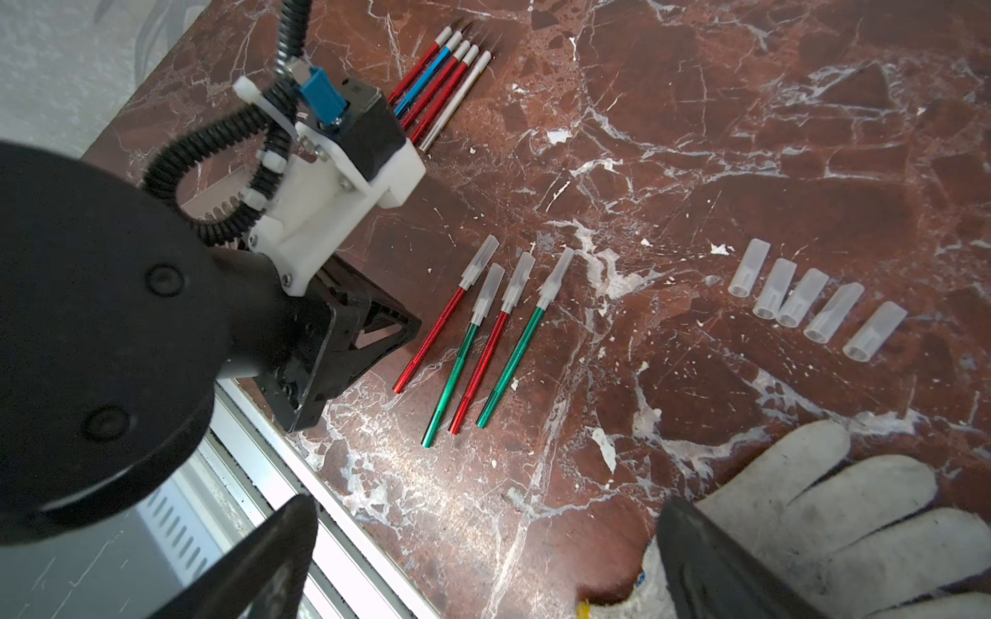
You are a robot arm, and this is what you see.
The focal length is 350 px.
The distance separating the translucent protective cap near (x=490, y=246) from the fingertips is 22 centimetres.
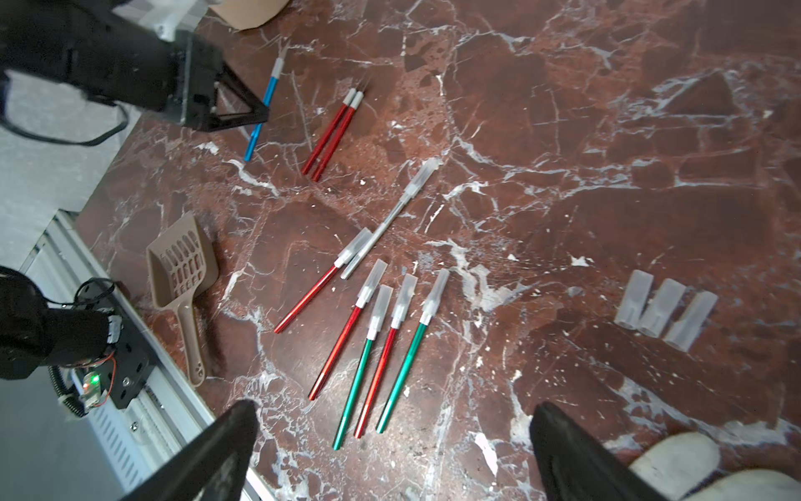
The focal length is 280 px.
The distance separating the cap near (x=432, y=301) from the fingertips is 16 centimetres.
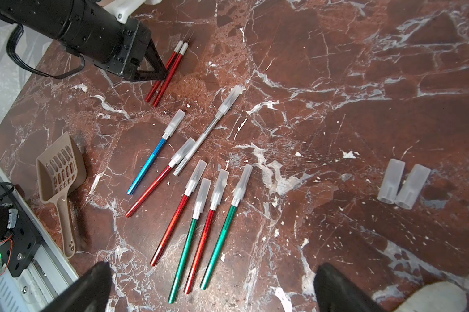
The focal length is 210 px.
The distance separating the cap near (x=223, y=176) from the fingertips is 17 centimetres.
